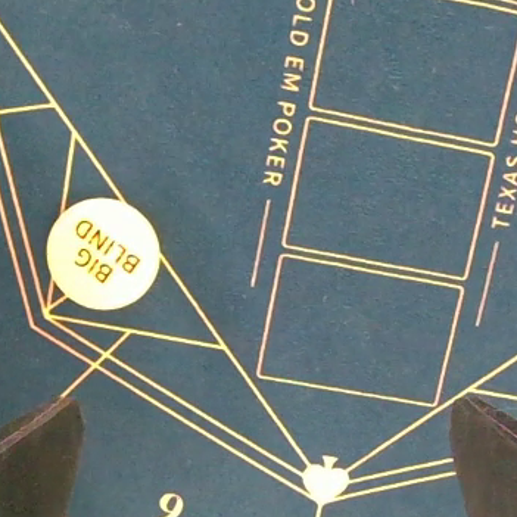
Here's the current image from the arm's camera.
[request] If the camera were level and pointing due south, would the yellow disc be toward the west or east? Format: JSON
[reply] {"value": "east"}
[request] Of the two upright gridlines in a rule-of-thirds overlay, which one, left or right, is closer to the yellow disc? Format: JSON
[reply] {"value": "left"}
